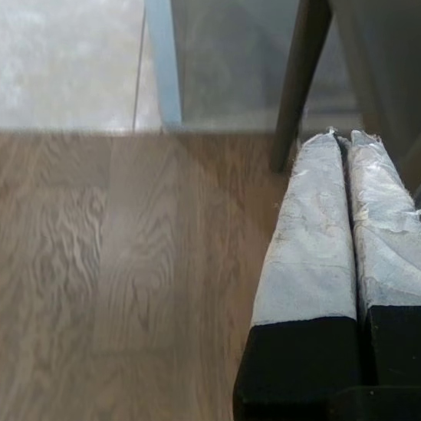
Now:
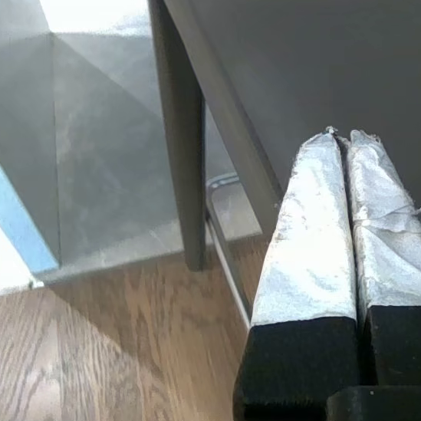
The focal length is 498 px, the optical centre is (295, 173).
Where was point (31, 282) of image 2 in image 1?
[162, 128]
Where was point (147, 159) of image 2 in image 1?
[252, 60]
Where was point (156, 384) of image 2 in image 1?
[239, 212]
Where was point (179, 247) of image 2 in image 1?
[266, 127]
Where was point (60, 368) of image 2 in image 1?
[176, 188]
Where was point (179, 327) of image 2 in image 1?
[259, 181]
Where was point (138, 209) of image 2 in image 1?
[241, 95]
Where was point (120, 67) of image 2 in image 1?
out of view
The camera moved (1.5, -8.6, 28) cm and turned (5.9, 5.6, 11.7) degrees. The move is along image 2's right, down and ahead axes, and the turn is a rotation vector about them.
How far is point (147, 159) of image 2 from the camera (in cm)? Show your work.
In image 1: (252, 60)
Lens distortion: small
Corrected for the turn = (252, 60) rotated by (-5.9, -5.6, -11.7) degrees = (187, 127)
Parallax in x = 187 - 147 = 40 px
Pixels from centre = 187 - 295 = -108 px
Depth = (focal length * move right - pixels from centre * move ahead) / parallax = (498 * 1.5 - (-108) * 28) / 40 = (747 - (-3024)) / 40 = 3771 / 40 = 94.3 cm
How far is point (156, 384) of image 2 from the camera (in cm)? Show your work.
In image 1: (239, 212)
Lens distortion: small
Corrected for the turn = (239, 212) rotated by (-5.9, -5.6, -11.7) degrees = (203, 281)
Parallax in y = 281 - 384 = -103 px
Pixels from centre = 281 - 173 = 108 px
Depth = (focal length * move down - pixels from centre * move ahead) / parallax = (498 * (-8.6) - 108 * 28) / (-103) = (-4282.8 - 3024) / (-103) = -7306.8 / (-103) = 70.9 cm
